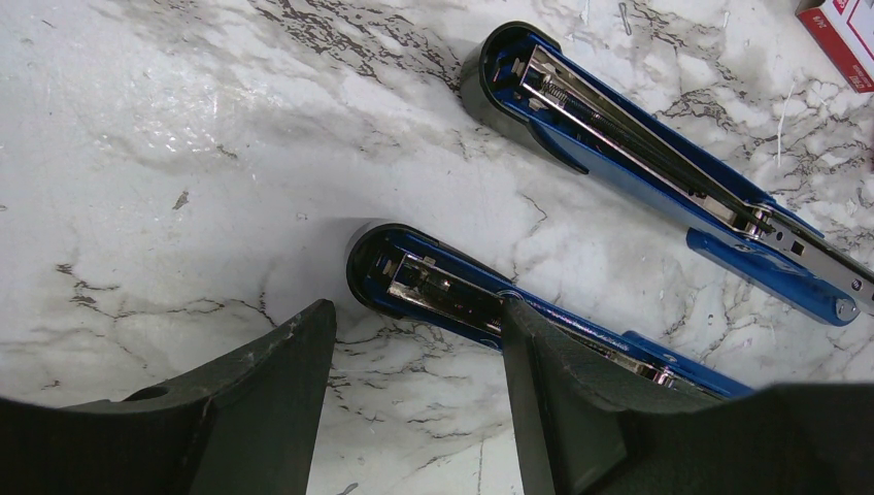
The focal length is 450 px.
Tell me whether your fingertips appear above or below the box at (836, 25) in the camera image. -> below
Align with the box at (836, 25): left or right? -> right
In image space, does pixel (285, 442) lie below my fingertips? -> yes
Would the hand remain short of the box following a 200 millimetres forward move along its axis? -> no
